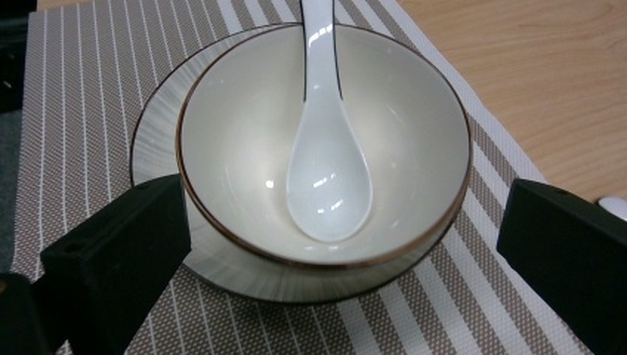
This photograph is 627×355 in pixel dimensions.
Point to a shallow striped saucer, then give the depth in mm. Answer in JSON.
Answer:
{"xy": [158, 133], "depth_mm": 183}

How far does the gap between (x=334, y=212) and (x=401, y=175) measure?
38mm

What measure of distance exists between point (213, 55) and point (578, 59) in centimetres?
27.9

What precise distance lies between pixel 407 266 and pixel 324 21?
11.6 cm

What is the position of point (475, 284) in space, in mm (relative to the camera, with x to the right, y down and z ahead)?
(85, 56, 168)

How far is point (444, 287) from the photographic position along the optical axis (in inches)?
6.57

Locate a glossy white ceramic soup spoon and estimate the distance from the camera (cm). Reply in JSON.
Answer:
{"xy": [326, 170], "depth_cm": 15.9}

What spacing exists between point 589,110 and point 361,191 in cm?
19.4

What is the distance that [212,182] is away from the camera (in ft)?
0.478

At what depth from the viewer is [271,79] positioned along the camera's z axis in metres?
0.160

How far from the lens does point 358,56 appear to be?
156mm

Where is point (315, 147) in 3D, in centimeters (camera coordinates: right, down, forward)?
(0.1, -1.5, 15.8)

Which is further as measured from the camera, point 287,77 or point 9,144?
point 9,144

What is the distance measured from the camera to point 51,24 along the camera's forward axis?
264 millimetres

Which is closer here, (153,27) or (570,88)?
(570,88)

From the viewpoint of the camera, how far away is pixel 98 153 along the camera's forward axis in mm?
204

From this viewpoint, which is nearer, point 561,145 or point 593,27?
point 561,145

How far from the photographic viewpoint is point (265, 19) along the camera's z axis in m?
0.269

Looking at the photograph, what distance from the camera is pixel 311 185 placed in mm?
160
